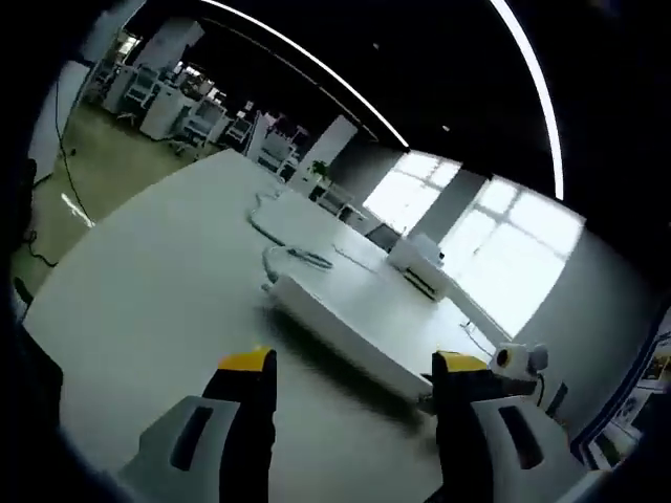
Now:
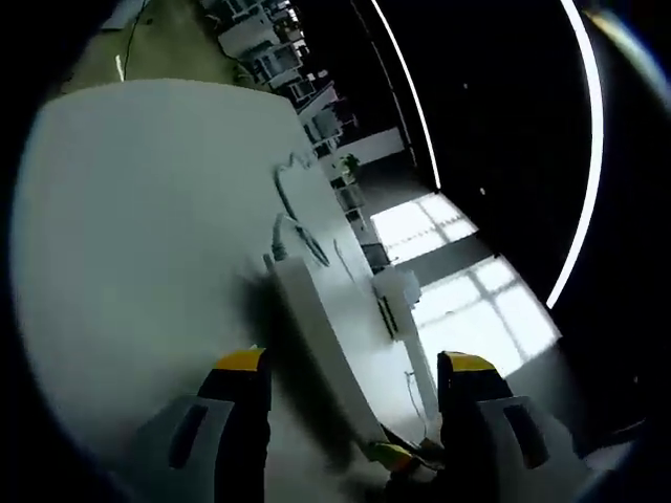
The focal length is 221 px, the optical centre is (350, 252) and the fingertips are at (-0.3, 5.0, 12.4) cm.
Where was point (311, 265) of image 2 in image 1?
[313, 276]
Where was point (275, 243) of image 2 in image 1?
[268, 273]
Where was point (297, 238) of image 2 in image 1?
[291, 259]
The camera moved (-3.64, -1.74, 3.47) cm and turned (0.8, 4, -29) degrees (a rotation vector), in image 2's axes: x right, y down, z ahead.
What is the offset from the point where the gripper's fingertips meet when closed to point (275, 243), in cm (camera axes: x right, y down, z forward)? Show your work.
Match in image 1: (268, 273)
Lens distortion: too large to triangulate
Estimated depth ≈ 17.4 cm
Right of the camera ≈ -6.2 cm
Down from the camera ≈ -0.7 cm
Offset = (right, down, depth) − fingertips = (-6.2, -0.7, 17.4) − (-0.3, 5.0, 12.4) = (-5.9, -5.7, 5.0) cm
Between the fingers? no
